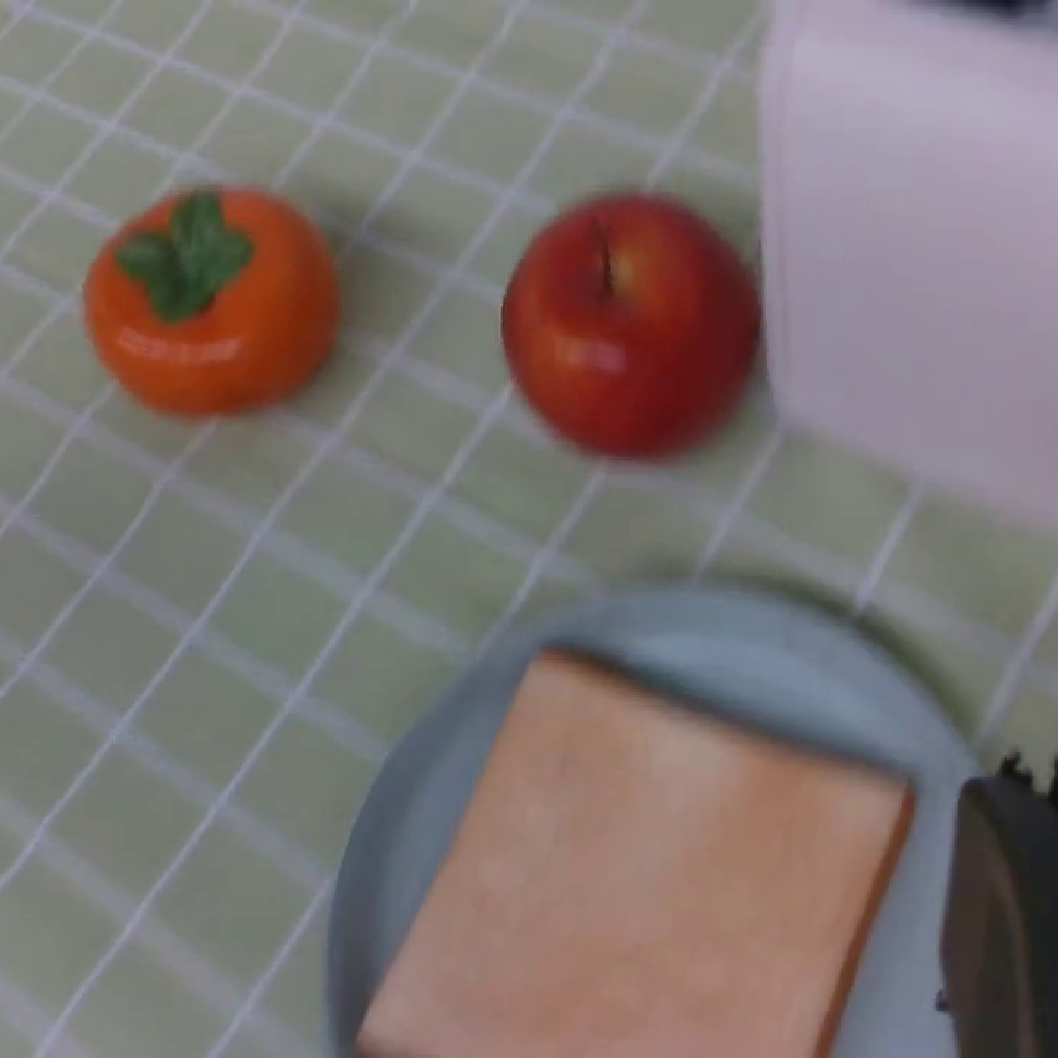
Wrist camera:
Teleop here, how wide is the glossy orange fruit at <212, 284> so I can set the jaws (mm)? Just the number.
91
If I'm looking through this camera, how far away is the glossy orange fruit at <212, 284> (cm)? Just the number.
46.9
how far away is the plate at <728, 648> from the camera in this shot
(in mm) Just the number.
407
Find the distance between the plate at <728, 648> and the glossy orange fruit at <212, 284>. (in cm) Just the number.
22.0
